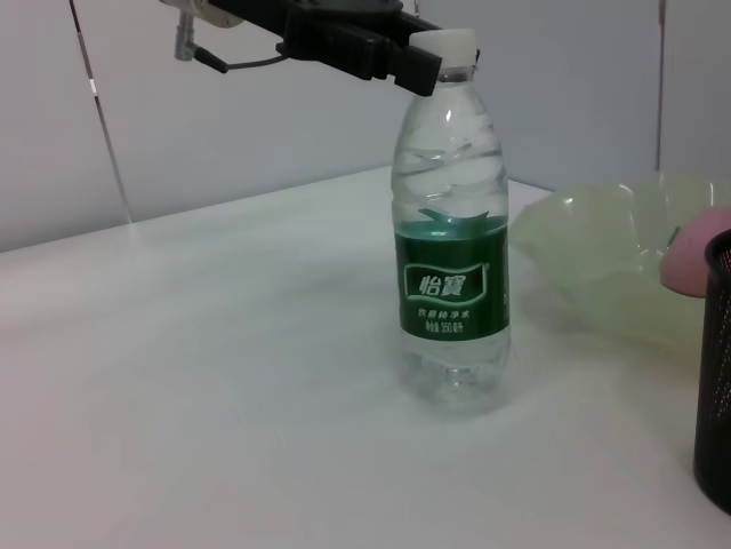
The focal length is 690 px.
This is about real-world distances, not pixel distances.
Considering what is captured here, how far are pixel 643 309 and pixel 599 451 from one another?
0.102 meters

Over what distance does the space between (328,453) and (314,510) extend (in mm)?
43

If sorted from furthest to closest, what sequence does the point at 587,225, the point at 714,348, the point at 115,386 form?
1. the point at 587,225
2. the point at 115,386
3. the point at 714,348

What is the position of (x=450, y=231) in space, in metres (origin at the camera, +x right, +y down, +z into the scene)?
(0.038, -0.022, 0.344)

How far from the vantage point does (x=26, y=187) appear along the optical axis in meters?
0.778

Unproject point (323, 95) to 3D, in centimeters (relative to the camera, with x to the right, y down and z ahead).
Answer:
(-6.3, -22.8, 87.6)

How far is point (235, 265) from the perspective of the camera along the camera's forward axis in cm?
63.9

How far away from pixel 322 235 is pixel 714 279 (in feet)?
1.539

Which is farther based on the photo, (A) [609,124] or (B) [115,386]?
(A) [609,124]

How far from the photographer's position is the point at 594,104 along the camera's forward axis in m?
0.644

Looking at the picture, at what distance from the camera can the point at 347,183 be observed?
875 mm

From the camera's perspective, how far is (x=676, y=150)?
1.884ft

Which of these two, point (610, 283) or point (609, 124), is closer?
point (610, 283)

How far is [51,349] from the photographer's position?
20.39 inches

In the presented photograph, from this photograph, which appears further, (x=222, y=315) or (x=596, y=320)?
(x=222, y=315)

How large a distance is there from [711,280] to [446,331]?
0.134 m

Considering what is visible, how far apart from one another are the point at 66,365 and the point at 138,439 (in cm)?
13.3

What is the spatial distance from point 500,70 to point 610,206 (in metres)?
0.286

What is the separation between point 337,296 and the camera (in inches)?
21.51

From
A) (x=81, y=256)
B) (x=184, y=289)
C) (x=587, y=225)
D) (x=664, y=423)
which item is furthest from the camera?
(x=81, y=256)

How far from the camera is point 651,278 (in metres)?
0.494

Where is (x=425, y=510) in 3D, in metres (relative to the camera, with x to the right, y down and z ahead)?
(0.023, 0.104, 0.310)

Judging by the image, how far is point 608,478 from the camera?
0.315m
